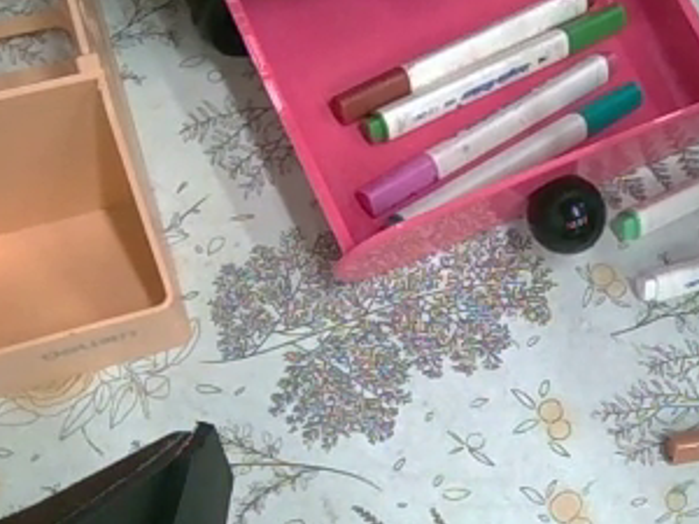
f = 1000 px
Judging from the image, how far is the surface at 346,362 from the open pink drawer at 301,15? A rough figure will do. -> 14 centimeters
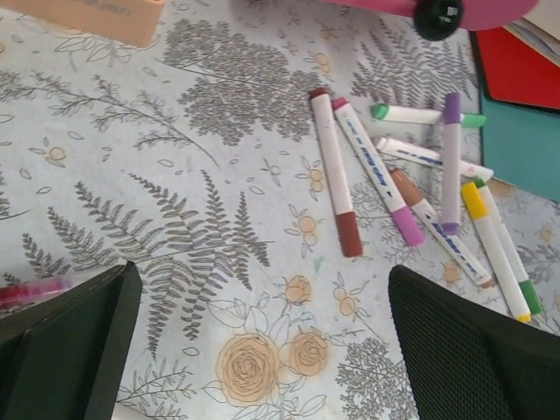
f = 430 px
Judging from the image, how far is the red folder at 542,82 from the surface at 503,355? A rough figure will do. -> 45 centimeters
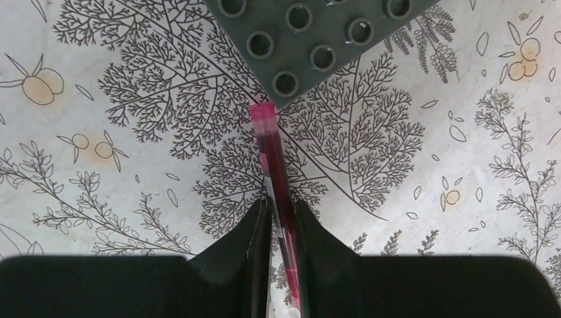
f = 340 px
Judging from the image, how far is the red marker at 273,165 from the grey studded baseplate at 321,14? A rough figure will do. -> 6 centimeters
